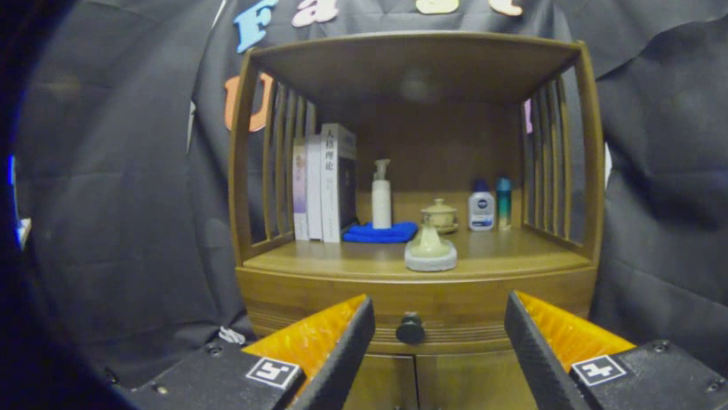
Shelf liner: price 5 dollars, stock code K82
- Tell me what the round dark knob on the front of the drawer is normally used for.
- It is normally gripped to pull the drawer open or push it shut.
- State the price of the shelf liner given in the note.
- 5 dollars
- between the surface at (205, 190) and the small lidded ceramic jar at (441, 215) which is further from camera
- the surface at (205, 190)
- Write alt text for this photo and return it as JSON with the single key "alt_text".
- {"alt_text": "A wooden cabinet with books, bottles and a blue cloth on its open shelf, seen between two orange-and-black gripper fingers."}
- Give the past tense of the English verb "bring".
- Brought
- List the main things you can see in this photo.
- There is a wooden cabinet holding books, a white pump bottle, a folded blue cloth, a lidded jar, a brush-like object and two other bottles, with orange-and-black gripper fingers in front.
